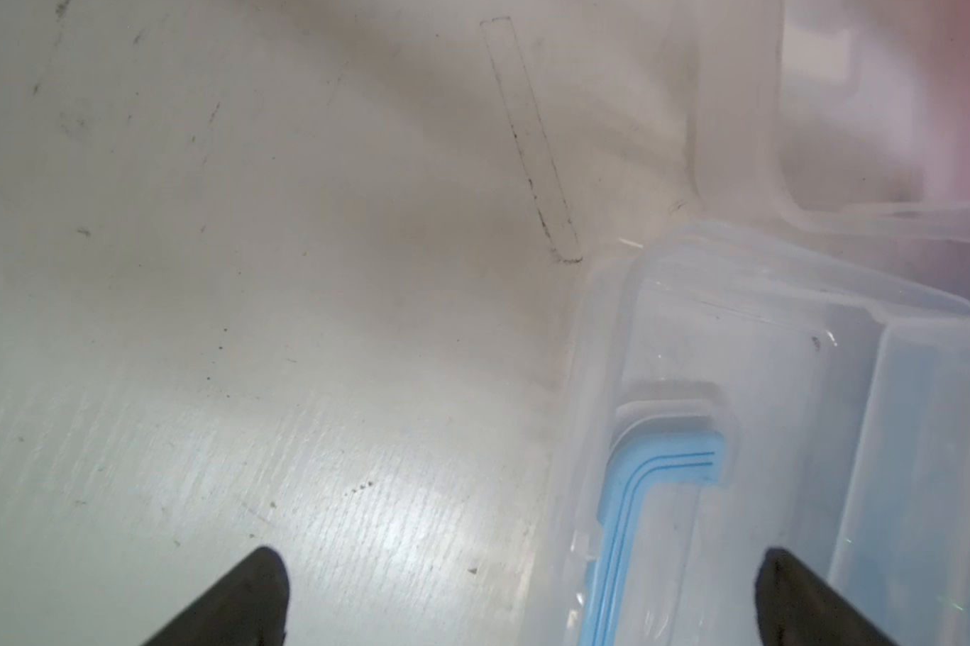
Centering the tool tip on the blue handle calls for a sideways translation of 57 mm to the right.
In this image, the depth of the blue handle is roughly 207 mm.
